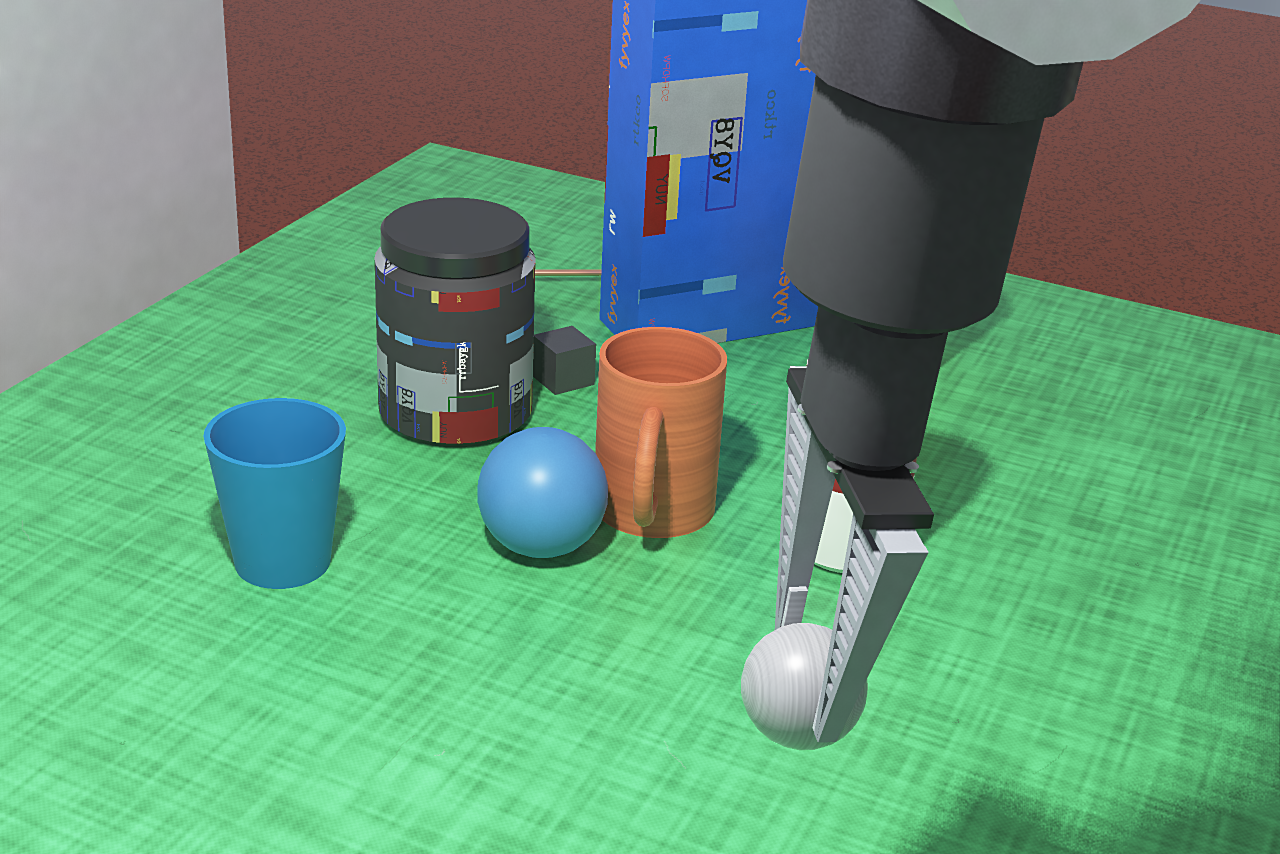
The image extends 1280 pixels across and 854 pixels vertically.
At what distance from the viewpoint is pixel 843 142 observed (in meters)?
0.490

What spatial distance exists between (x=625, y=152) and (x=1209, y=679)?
18.07 inches

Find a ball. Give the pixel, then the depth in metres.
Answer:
[791, 685], 0.592 metres

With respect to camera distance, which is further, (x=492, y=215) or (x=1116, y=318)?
(x=1116, y=318)

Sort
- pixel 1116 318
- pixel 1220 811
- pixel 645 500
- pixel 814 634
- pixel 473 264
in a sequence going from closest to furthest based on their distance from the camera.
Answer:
pixel 814 634
pixel 1220 811
pixel 645 500
pixel 473 264
pixel 1116 318

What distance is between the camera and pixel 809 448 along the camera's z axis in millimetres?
590

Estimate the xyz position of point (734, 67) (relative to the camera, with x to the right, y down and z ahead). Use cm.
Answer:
(5.5, -21.1, 105.8)

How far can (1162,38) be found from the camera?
488.2 centimetres

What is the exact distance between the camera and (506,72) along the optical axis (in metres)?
4.374

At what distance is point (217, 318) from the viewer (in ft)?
3.760

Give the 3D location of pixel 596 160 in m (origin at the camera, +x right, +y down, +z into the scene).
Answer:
(-0.094, -0.576, 3.899)

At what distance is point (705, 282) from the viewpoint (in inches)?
44.18

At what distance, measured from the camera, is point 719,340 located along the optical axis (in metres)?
1.148

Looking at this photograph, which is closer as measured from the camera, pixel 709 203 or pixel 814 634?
pixel 814 634

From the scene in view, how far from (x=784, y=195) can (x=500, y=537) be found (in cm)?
33.1

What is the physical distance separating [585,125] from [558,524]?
327.4 cm

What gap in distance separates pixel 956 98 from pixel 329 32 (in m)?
4.300

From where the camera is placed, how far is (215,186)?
1528mm
